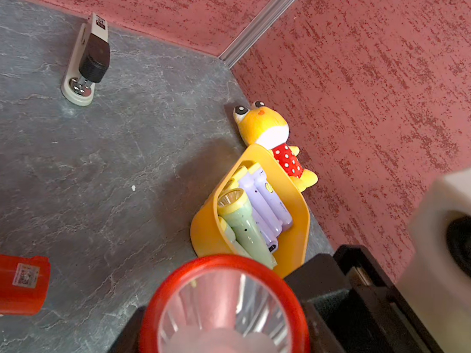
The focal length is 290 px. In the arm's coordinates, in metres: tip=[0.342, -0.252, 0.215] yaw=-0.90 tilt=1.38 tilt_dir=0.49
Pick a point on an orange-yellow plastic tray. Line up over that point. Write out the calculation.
Orange-yellow plastic tray: at (210, 241)
Spot straight below the gripper: (223, 319)
Gap right in the picture ≈ 0.124 m (measured in the arm's xy plane; from this camera angle, the point appears left of the landing spot)
Gap up in the picture ≈ 0.154 m
Picture right, in the arm's axes = (cos(yaw), sin(yaw)) = (cos(-0.90), sin(-0.90)) = (0.622, -0.783)
Picture up, in the arm's axes = (-sin(yaw), cos(yaw)) = (0.783, 0.622)
Move = gap right × picture right + gap up × picture up = 0.124 × (0.622, -0.783) + 0.154 × (0.783, 0.622) = (0.198, -0.001) m
New position = tip + move = (0.342, -0.252) + (0.198, -0.001) = (0.540, -0.253) m
Length of the move = √(0.198² + (-0.001)²) = 0.198 m
Lined up to begin with (within 0.02 m)? 0.198 ≥ 0.02, so no
